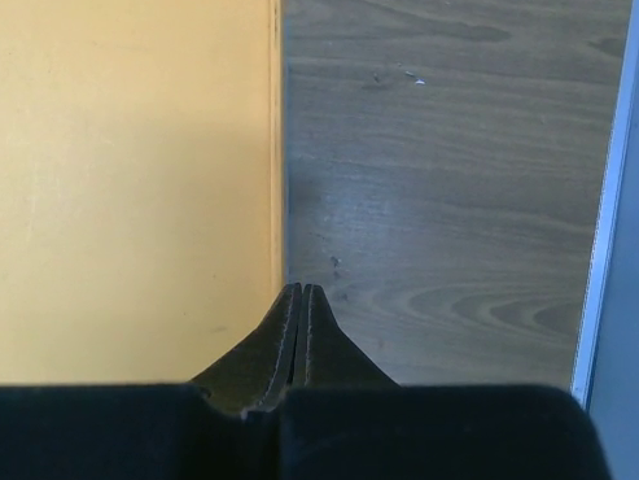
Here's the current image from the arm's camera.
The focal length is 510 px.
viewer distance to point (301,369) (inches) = 3.4
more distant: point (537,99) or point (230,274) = point (537,99)
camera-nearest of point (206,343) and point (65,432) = point (65,432)
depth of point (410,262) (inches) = 11.9
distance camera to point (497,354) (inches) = 12.1
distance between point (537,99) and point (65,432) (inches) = 12.6
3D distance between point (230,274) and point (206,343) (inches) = 0.9
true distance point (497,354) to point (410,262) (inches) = 3.1
